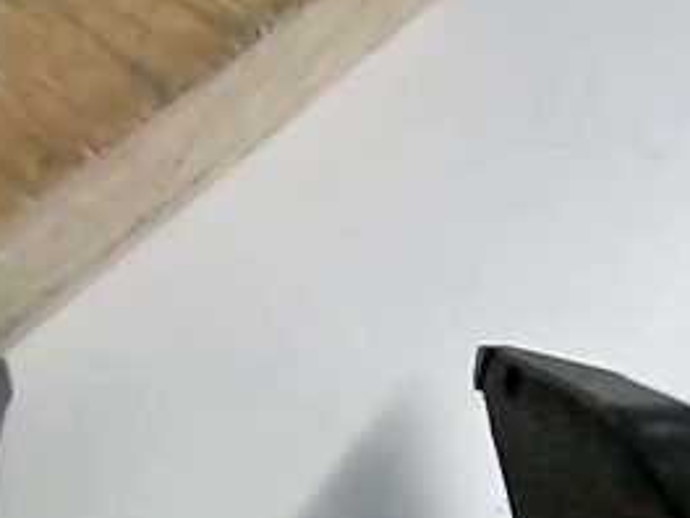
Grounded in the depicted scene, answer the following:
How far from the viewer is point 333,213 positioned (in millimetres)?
139

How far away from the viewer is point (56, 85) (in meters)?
0.105

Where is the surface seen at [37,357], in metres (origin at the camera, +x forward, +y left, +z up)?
(0.109, 0.044, -0.014)

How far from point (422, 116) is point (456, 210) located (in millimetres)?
24

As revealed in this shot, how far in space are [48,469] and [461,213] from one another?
8.4cm

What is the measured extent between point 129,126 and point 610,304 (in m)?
0.088

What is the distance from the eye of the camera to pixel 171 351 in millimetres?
115

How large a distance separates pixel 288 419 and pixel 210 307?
22mm

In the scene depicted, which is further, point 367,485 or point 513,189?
point 513,189

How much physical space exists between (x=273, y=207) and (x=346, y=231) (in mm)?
13

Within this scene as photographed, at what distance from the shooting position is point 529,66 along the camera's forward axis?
17.5cm

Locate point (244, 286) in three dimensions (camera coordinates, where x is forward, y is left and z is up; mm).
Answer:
(125, 16, -4)

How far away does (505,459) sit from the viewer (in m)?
0.091

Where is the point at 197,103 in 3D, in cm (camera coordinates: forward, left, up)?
(11.5, 2.2, 2.3)

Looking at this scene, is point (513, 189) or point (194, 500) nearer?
point (194, 500)

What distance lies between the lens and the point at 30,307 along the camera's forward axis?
10.7 centimetres

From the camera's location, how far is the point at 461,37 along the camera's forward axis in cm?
17.6

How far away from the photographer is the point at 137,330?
11.6cm

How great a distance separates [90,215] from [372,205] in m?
0.054

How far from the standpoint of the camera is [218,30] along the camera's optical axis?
12.0cm
